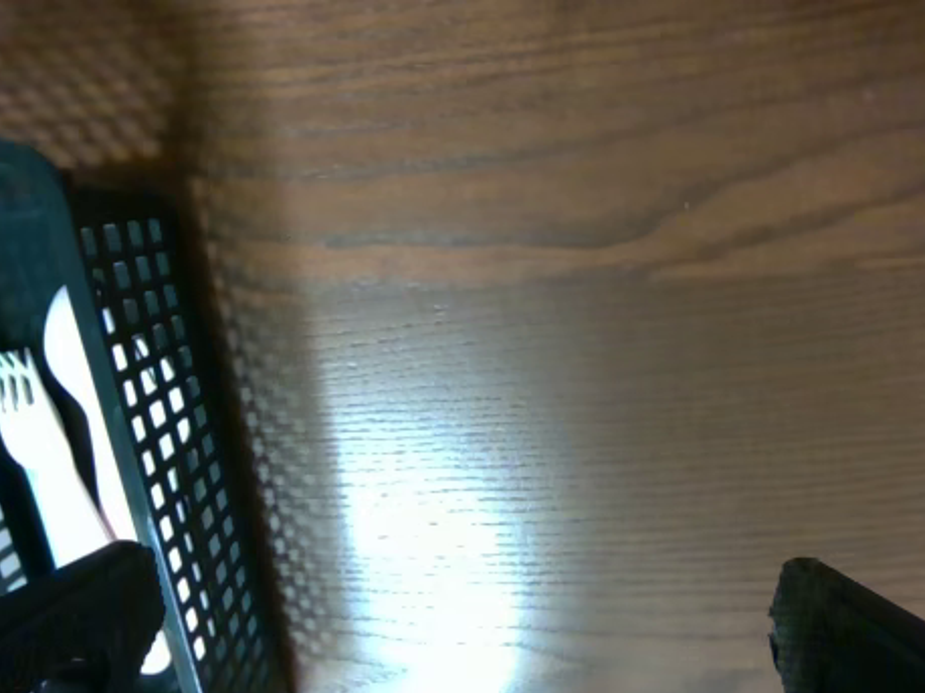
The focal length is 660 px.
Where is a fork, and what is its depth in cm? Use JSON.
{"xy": [33, 435], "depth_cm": 27.4}
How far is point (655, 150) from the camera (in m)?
0.24
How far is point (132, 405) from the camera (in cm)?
20.8
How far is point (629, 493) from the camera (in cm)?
27.7
